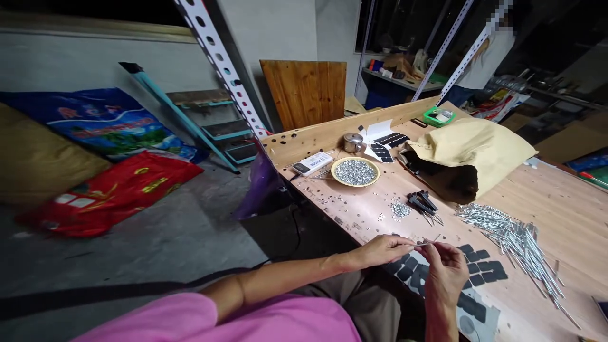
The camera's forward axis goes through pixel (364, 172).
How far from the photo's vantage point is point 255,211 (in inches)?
30.61

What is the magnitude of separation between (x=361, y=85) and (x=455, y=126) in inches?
67.09

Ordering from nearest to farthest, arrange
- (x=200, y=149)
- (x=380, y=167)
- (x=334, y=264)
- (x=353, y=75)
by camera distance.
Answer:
(x=334, y=264)
(x=380, y=167)
(x=200, y=149)
(x=353, y=75)

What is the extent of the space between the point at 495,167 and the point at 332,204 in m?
0.609

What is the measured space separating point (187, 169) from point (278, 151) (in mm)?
1151

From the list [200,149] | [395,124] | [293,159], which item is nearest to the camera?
[293,159]

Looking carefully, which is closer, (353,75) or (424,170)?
(424,170)

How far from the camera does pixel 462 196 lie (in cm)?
62.5

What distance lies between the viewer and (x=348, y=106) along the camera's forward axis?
175.1 cm

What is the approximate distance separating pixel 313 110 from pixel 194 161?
113.2 centimetres

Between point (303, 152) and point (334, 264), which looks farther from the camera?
point (303, 152)

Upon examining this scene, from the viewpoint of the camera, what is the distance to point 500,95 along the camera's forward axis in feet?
8.063

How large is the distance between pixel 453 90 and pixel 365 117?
1.696m

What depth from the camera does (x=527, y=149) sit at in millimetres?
784

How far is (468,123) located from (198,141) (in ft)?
6.759

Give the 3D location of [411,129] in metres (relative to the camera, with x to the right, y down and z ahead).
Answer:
(0.293, -0.360, 0.962)

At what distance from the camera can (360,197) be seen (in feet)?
1.734

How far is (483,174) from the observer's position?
50.0cm

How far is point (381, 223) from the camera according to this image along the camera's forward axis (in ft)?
1.561

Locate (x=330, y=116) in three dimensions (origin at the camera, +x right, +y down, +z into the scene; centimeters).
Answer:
(-33.9, -72.5, 149.4)

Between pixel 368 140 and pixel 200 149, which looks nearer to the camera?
pixel 368 140

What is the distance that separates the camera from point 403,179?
628 millimetres

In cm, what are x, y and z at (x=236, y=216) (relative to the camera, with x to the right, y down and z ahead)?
(-62.9, 28.9, 75.4)
